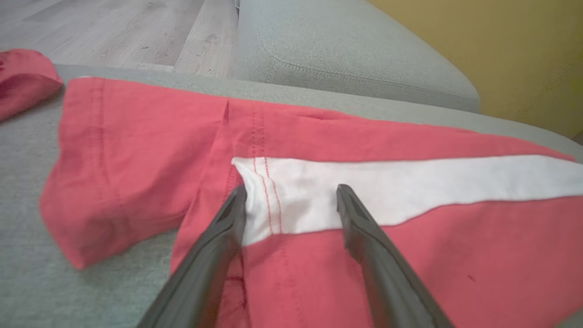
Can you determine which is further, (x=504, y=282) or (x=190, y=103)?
(x=190, y=103)

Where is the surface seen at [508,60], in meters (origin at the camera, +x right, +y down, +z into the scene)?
(0.521, -0.273, 0.508)

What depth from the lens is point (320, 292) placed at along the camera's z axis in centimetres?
8.0

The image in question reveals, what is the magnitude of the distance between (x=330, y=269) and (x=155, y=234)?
7.5 cm

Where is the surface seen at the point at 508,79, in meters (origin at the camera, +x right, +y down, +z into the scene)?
(0.520, -0.228, 0.509)

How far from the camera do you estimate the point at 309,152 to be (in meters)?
0.119

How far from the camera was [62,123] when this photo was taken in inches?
4.29

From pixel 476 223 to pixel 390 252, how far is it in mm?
64

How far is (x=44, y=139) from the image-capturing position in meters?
0.119

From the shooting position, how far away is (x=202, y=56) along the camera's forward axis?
1.022 meters

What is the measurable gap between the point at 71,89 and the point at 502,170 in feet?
0.834

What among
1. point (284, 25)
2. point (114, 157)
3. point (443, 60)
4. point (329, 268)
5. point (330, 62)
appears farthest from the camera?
point (443, 60)

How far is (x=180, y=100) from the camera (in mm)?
148

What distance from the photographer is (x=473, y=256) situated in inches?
3.71

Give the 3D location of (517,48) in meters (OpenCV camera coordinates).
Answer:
(0.529, -0.294, 0.490)

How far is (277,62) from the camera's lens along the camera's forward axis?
1.256 ft

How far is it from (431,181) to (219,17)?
175.6 centimetres

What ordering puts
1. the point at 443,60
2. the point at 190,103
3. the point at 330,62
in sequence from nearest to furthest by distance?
1. the point at 190,103
2. the point at 330,62
3. the point at 443,60

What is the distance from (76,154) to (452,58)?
863mm

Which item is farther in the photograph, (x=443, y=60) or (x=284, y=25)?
(x=443, y=60)

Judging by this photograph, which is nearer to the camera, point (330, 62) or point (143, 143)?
point (143, 143)

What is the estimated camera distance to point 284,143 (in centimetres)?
11.8

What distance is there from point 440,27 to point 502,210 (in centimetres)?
84.4
